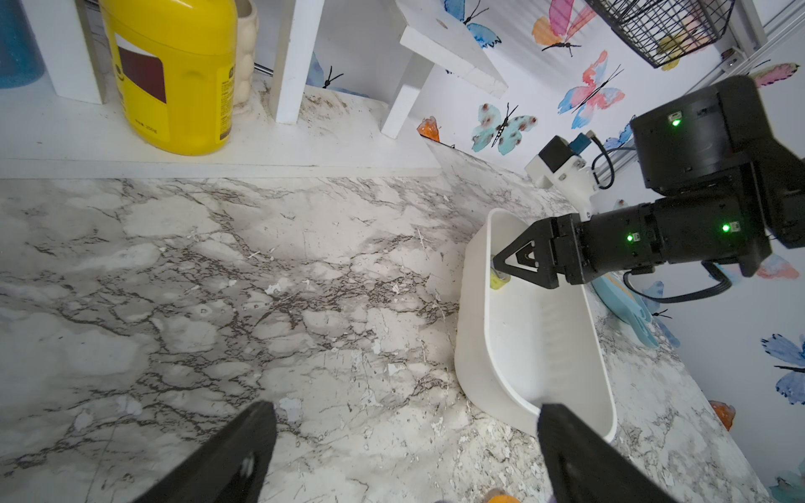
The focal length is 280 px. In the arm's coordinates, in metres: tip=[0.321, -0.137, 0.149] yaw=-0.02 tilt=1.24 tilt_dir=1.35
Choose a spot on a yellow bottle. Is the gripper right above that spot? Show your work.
Yellow bottle: pixel (172, 39)
Spot straight below the gripper: (306, 467)
Offset right in the picture ≈ -0.153 m
Offset up in the picture ≈ 0.183 m
Picture right, in the arm's axes = (cos(yaw), sin(yaw)) = (cos(-0.02), sin(-0.02)) = (1.000, -0.020)
Picture up, in the arm's axes = (-sin(yaw), cos(yaw)) = (0.020, 1.000)
Move = offset right · picture right + offset up · picture up = -0.153 · (1.000, -0.020) + 0.183 · (0.020, 1.000) = (-0.149, 0.186) m
Target = tip + move = (0.321, -0.137) + (-0.149, 0.186) = (0.172, 0.049) m
Distance to move = √((-0.149)² + 0.186²) = 0.238 m
Lined up (within 0.02 m)? 0.238 ≥ 0.02, so no
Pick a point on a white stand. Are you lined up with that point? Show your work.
White stand: pixel (283, 105)
Spot straight below the gripper: (306, 467)
Offset right in the picture ≈ -0.104 m
Offset up in the picture ≈ 0.290 m
Picture right, in the arm's axes = (cos(yaw), sin(yaw)) = (cos(-0.02), sin(-0.02)) = (1.000, -0.020)
Picture up, in the arm's axes = (-sin(yaw), cos(yaw)) = (0.020, 1.000)
Move = offset right · picture right + offset up · picture up = -0.104 · (1.000, -0.020) + 0.290 · (0.020, 1.000) = (-0.098, 0.292) m
Target = tip + move = (0.321, -0.137) + (-0.098, 0.292) = (0.223, 0.155) m
Distance to move = √((-0.098)² + 0.292²) = 0.308 m
Lined up (within 0.02 m)? 0.308 ≥ 0.02, so no
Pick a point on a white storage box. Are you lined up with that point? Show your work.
White storage box: pixel (529, 360)
Spot straight below the gripper: (306, 467)
Offset right in the picture ≈ 0.238 m
Offset up in the picture ≈ 0.109 m
Picture right, in the arm's axes = (cos(yaw), sin(yaw)) = (cos(-0.02), sin(-0.02)) = (1.000, -0.020)
Picture up, in the arm's axes = (-sin(yaw), cos(yaw)) = (0.020, 1.000)
Move = offset right · picture right + offset up · picture up = 0.238 · (1.000, -0.020) + 0.109 · (0.020, 1.000) = (0.240, 0.104) m
Target = tip + move = (0.321, -0.137) + (0.240, 0.104) = (0.561, -0.033) m
Distance to move = √(0.240² + 0.104²) = 0.262 m
Lined up (within 0.02 m)? 0.262 ≥ 0.02, so no
